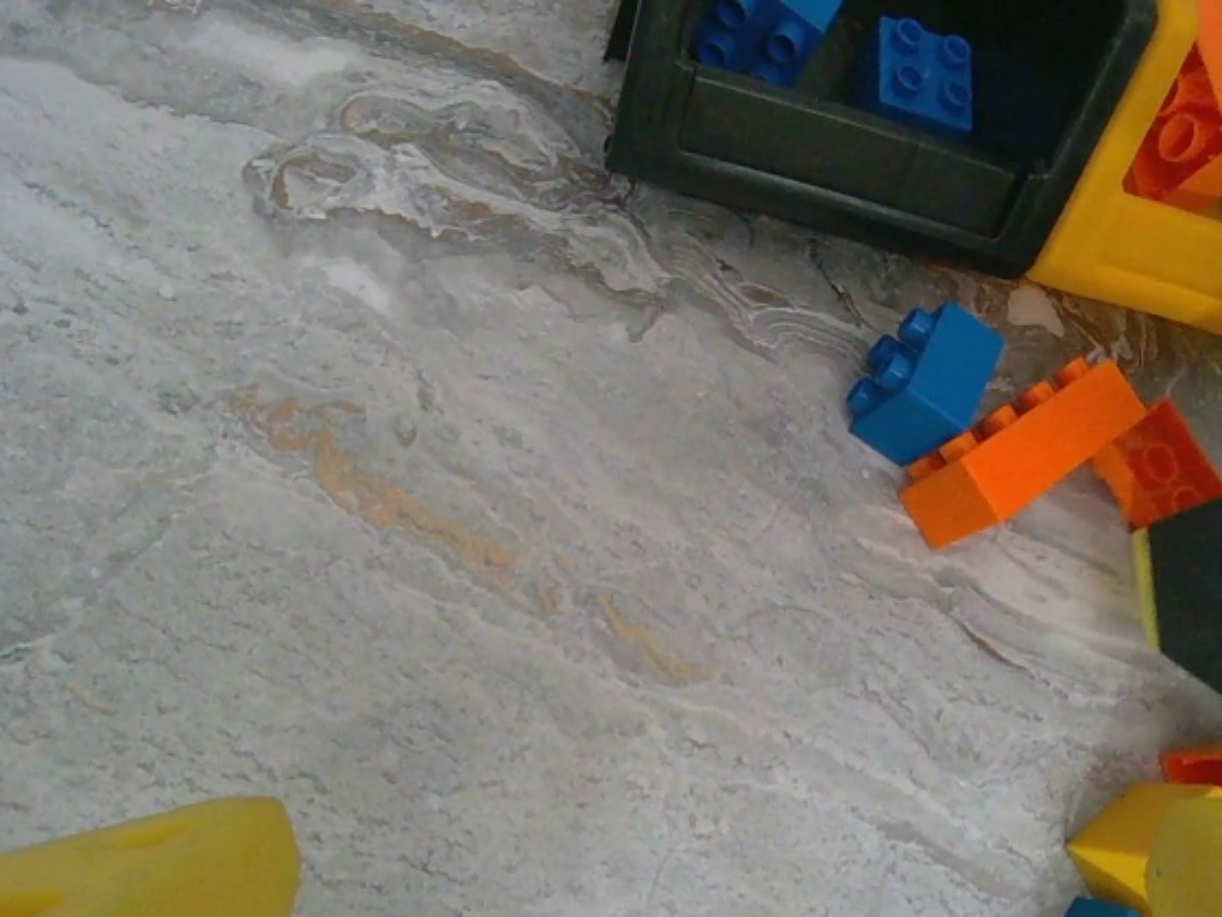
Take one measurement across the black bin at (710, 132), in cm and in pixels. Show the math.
Physical size ≈ 12.3 cm
Opposite edges: (612, 138), (1098, 138)
Size in pixels = 1098 - 612 = 486 px
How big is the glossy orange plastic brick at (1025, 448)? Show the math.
Physical size ≈ 6.9 cm
Opposite edges: (915, 519), (1127, 384)
Size in pixels = √((1127 - 915)² + (519 - 384)²) = 251 px
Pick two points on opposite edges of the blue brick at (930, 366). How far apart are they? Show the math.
Physical size ≈ 4.3 cm
Opposite edges: (886, 455), (959, 309)
Size in pixels = √((959 - 886)² + (455 - 309)²) = 163 px
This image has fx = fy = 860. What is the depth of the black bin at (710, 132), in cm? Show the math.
Depth = focal length · physical size / size in pixels = 860 · 12.3 / 486 = 21.8 cm
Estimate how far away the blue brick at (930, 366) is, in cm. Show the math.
Depth = focal length · physical size / size in pixels = 860 · 4.3 / 163 = 22.7 cm
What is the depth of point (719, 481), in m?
0.223
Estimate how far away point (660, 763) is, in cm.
20.1
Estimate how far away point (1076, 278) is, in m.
0.239
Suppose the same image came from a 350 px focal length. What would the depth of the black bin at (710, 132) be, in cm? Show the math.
Depth = focal length · physical size / size in pixels = 350 · 12.3 / 486 = 8.9 cm
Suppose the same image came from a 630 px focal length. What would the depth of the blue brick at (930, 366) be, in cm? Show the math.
Depth = focal length · physical size / size in pixels = 630 · 4.3 / 163 = 16.6 cm
